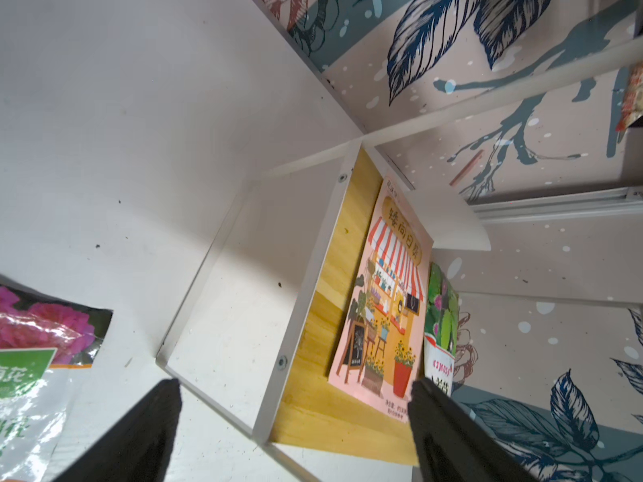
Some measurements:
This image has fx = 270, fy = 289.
Q1. Tell me how far into the scene the pink seed bag located at 386,300 sits, measured from the camera.
a: 22.6cm
b: 40.5cm
A1. a

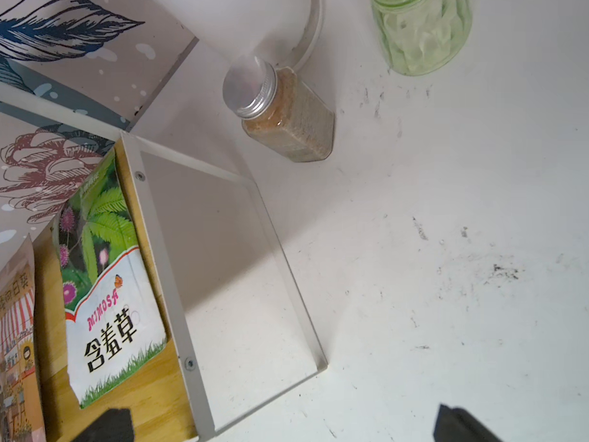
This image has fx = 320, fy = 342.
Q2. Tell me how far into the scene the orange packet located at 16,369 sits, measured from the camera.
a: 15.5cm
b: 48.9cm
c: 27.6cm
A2. c

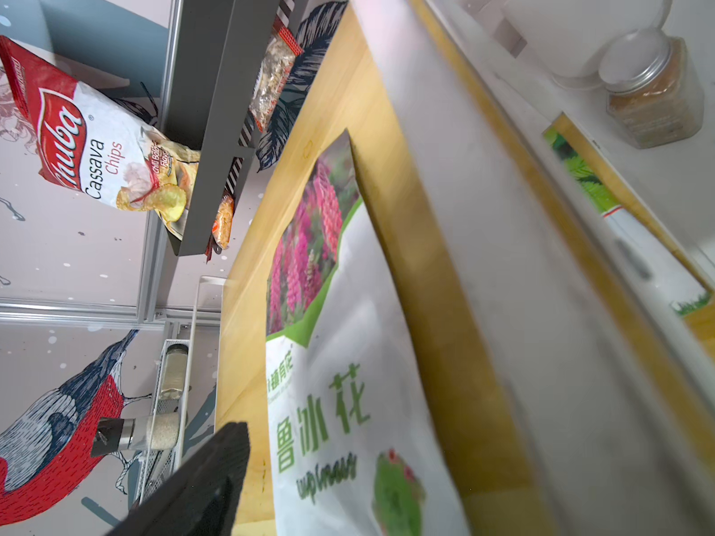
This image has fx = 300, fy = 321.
Q3. Tell me how far into the scene the jar located at 654,93 sits, measured from the camera.
a: 23.0cm
b: 10.8cm
A3. a

